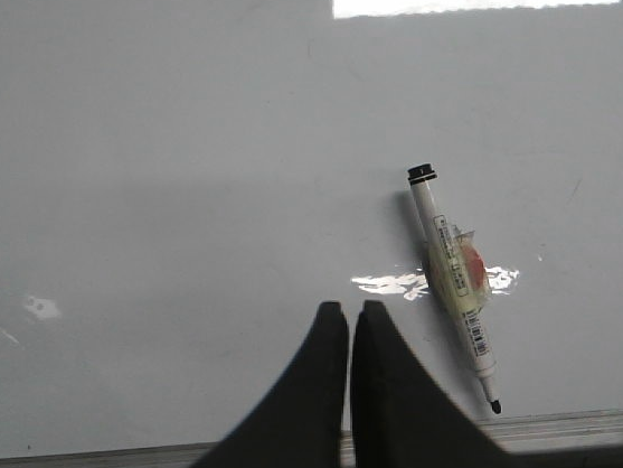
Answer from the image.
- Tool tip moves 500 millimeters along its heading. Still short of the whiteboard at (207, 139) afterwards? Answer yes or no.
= No
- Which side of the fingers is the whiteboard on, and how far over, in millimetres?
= left: 80
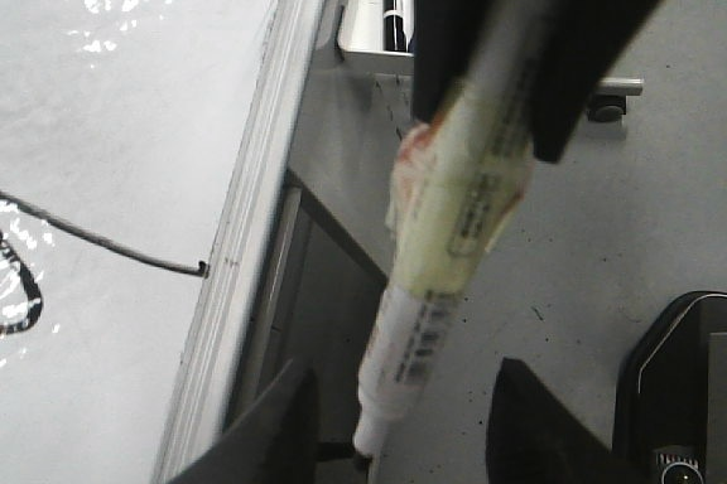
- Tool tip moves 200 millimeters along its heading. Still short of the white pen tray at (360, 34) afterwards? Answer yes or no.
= Yes
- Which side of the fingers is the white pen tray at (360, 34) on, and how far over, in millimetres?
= left: 26
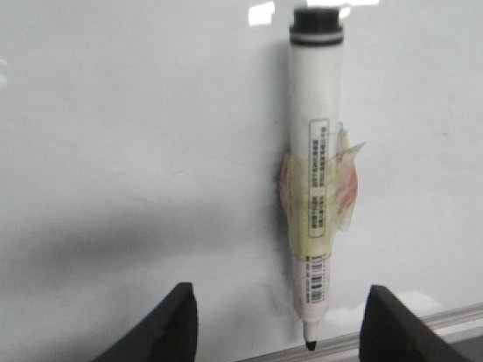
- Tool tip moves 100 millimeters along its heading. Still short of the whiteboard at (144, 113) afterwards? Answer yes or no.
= No
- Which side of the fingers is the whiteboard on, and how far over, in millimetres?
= left: 46
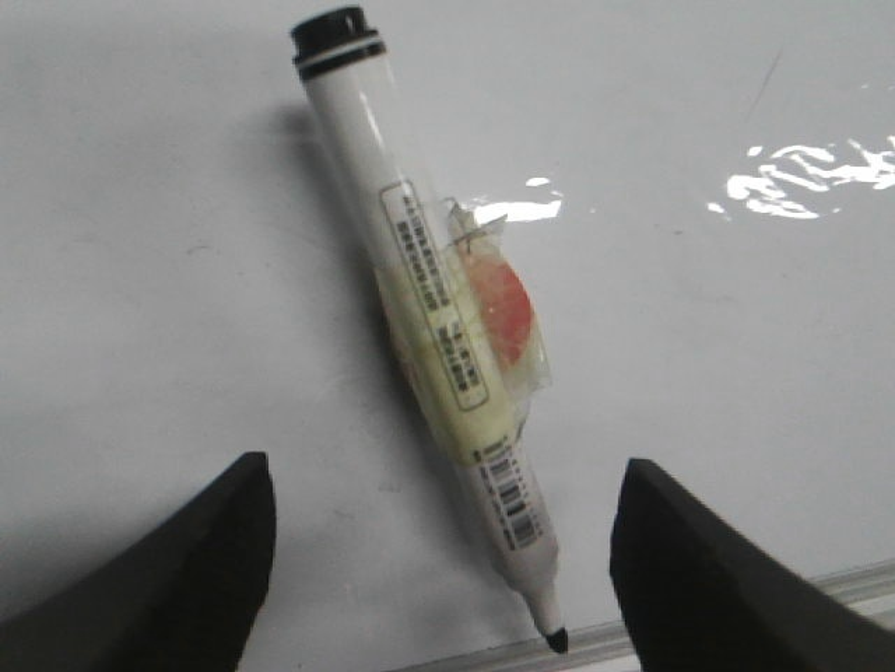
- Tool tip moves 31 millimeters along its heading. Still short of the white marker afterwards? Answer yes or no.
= No
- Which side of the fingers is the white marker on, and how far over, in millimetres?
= left: 1
